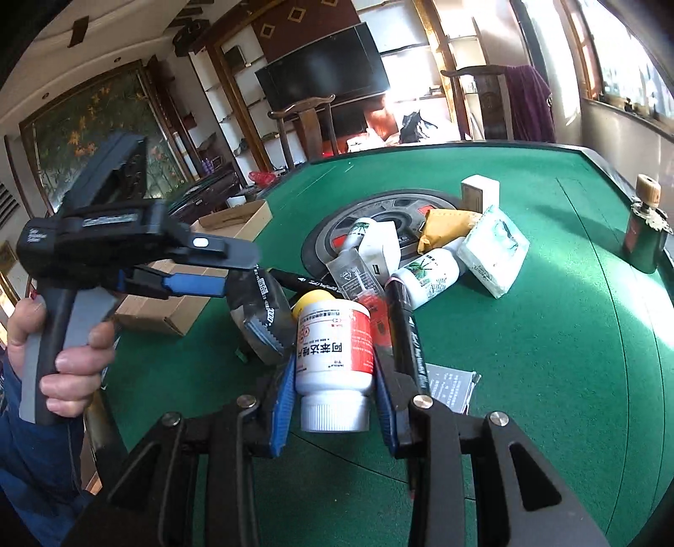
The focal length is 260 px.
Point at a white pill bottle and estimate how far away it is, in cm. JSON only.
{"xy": [335, 359], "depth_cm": 9.7}
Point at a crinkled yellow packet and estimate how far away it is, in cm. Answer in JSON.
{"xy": [445, 224], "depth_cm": 23.8}
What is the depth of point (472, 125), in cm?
155.8
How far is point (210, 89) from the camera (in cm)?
215.8
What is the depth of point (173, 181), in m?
2.671
